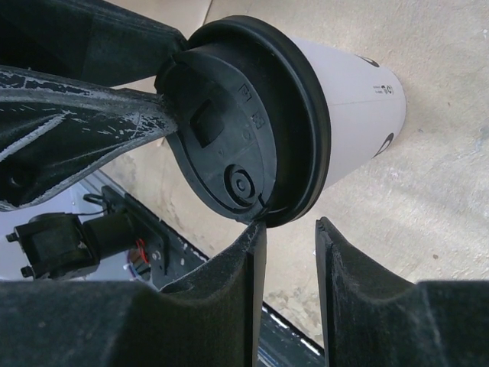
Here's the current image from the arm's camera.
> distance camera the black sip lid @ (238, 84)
I'd estimate 4.5 inches.
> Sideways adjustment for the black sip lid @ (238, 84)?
For the black sip lid @ (238, 84): 0.7 inches left.
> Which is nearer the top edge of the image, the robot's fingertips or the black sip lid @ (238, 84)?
The black sip lid @ (238, 84) is closer to the top edge than the robot's fingertips.
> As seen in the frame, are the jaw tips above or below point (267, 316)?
The jaw tips appear above point (267, 316) in the frame.
